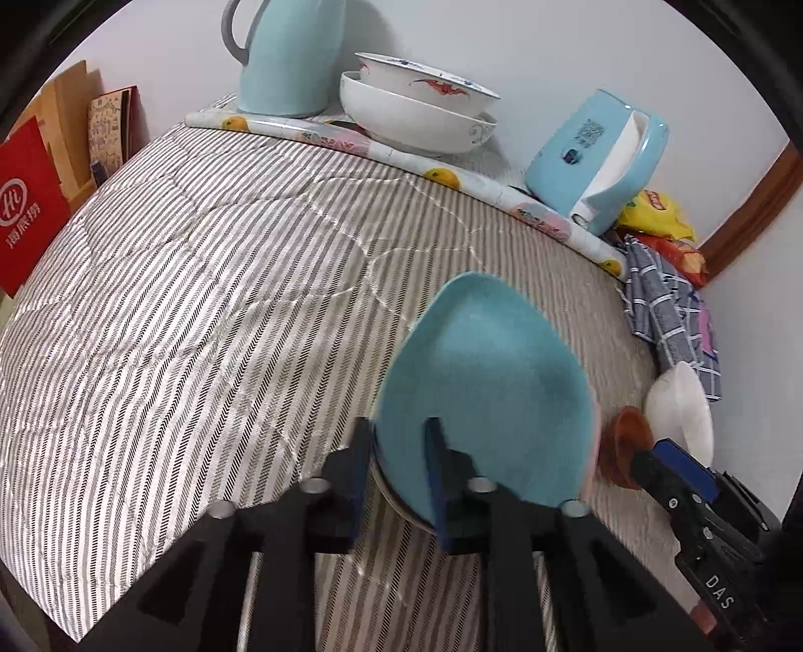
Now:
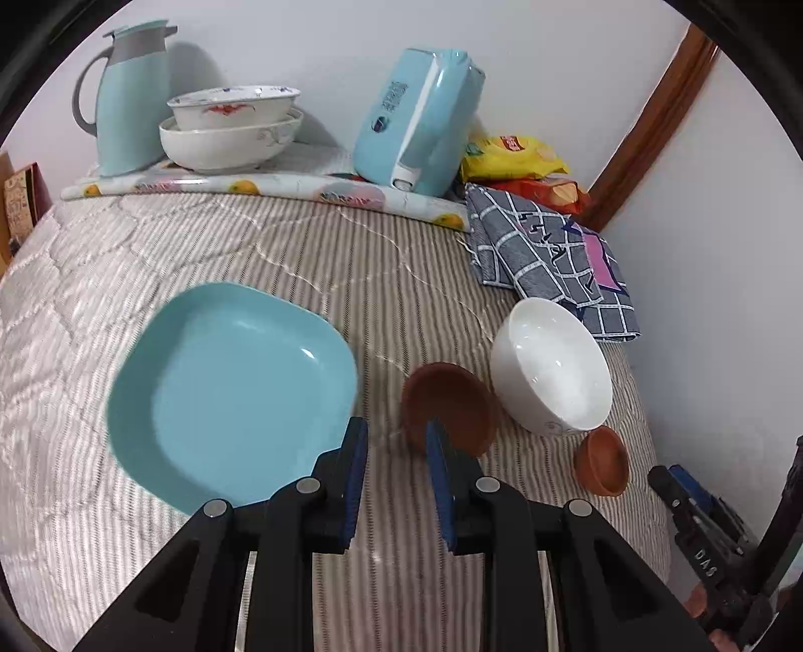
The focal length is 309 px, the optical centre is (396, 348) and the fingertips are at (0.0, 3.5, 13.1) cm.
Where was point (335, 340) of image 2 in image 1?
[578, 370]
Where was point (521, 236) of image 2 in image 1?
[672, 301]
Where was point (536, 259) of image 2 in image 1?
[680, 324]
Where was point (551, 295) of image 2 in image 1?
[687, 359]
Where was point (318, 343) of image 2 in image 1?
[569, 373]
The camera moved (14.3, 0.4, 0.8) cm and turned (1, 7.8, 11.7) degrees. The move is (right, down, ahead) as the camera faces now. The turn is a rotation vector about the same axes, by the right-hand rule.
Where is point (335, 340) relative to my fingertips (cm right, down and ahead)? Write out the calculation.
In image 1: (578, 370)
Lens distortion: too large to triangulate
Depth by eye ≈ 19.0 cm
Right of the camera = (x - centre x) · depth / focal length = (335 - 396) · 19.0 / 309 = -3.8 cm
Down from the camera = (y - centre y) · depth / focal length = (340 - 348) · 19.0 / 309 = -0.5 cm
From the fingertips = (right, down, depth) - fingertips = (-3.8, -0.5, 19.0) - (0.0, 3.5, 13.1) = (-3.8, -4.0, 5.9) cm
Between the fingers? no
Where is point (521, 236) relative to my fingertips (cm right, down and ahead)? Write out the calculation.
In image 1: (672, 301)
Lens distortion: too large to triangulate
Depth by eye ≈ 29.0 cm
Right of the camera ≈ 13.0 cm
Down from the camera ≈ -11.7 cm
From the fingertips = (right, down, depth) - fingertips = (13.0, -11.7, 29.0) - (0.0, 3.5, 13.1) = (13.0, -15.2, 15.9) cm
Between the fingers? no
